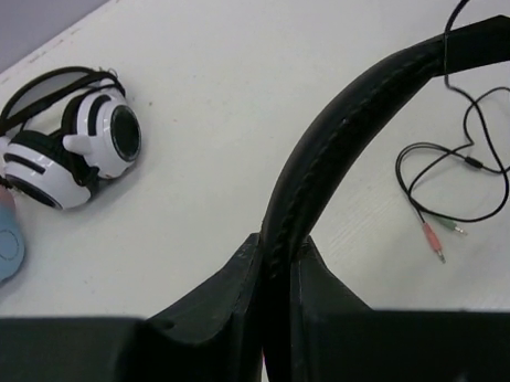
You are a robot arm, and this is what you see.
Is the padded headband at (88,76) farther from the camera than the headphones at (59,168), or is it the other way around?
The padded headband is the farther one.
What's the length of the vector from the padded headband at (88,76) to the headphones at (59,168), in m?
Estimated: 0.146 m.
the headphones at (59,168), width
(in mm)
The headphones at (59,168): about 140 mm.
